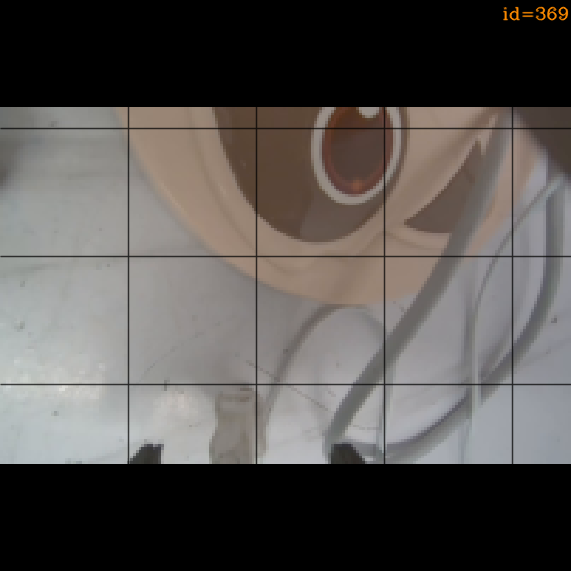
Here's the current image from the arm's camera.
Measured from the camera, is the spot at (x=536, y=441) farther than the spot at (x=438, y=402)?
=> yes
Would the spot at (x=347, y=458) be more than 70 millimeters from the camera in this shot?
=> yes
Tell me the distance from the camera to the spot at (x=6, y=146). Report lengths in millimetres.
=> 93
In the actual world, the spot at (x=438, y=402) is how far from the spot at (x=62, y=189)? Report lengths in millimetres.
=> 218
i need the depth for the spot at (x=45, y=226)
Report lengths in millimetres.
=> 101
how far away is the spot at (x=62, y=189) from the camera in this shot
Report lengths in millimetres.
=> 102
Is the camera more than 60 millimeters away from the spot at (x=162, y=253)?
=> yes
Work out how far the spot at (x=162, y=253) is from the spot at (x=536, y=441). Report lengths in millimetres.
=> 280
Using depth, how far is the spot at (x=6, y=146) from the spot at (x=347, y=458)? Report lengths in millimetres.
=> 145
